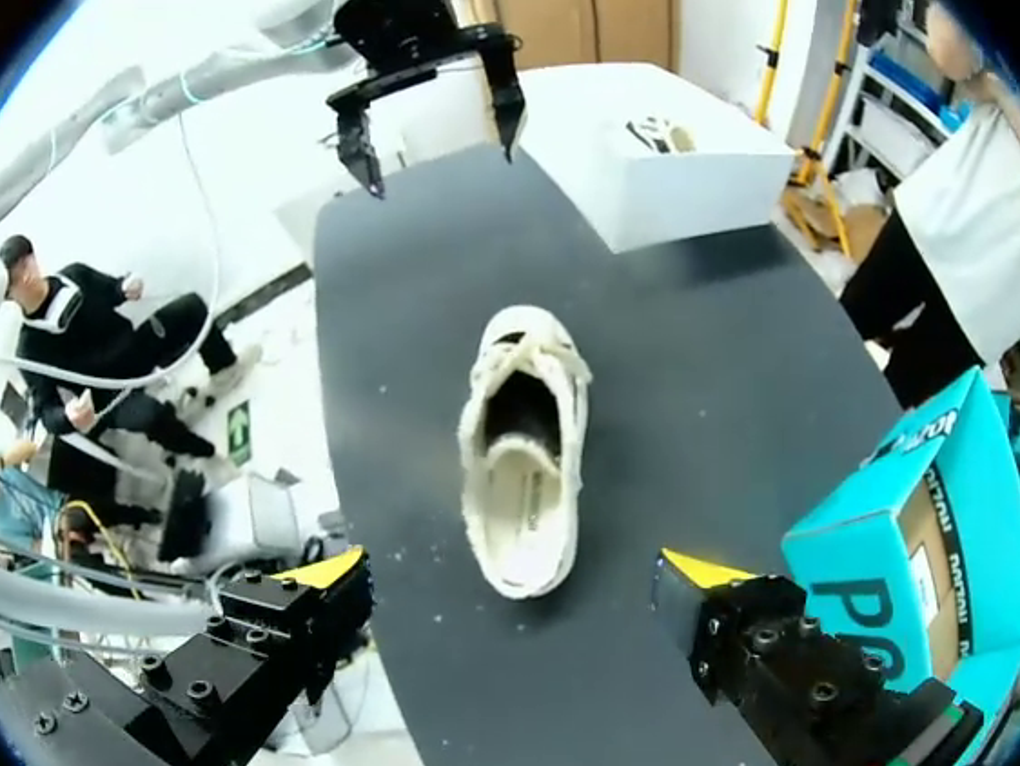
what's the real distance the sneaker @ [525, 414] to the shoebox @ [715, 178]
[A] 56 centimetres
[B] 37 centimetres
B
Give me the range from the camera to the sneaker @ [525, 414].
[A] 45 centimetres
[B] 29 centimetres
B
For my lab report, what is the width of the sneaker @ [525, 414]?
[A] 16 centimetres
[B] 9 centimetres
B
